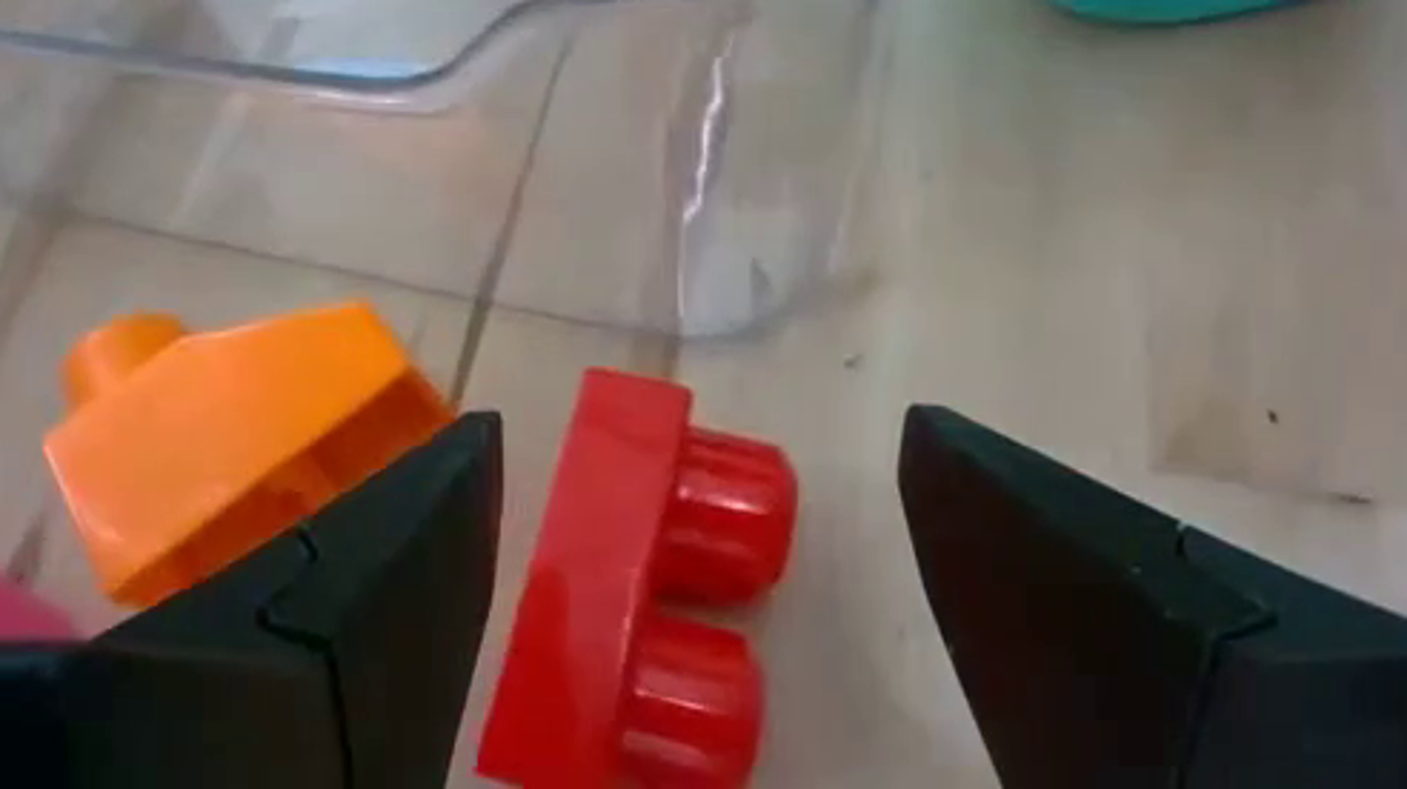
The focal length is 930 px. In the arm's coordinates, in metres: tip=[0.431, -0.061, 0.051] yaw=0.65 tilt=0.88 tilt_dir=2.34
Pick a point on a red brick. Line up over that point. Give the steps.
Red brick: at (630, 576)
Spot straight below the gripper: (729, 536)
Error right in the picture ~ -0.014 m
Error up in the picture ~ -0.007 m
Picture right, in the arm's axes = (cos(yaw), sin(yaw)) = (cos(0.65), sin(0.65)) = (0.796, 0.605)
Picture up, in the arm's axes = (-sin(yaw), cos(yaw)) = (-0.605, 0.796)
Move = error right * picture right + error up * picture up = -0.014 * (0.796, 0.605) + (-0.007) * (-0.605, 0.796) = (-0.007, -0.014) m
Target = tip + move = (0.431, -0.061) + (-0.007, -0.014) = (0.424, -0.075) m
Length of the move = sqrt((-0.007)**2 + (-0.014)**2) = 0.016 m
Lined up before moving (within 0.02 m)? 0.016 < 0.02, so yes
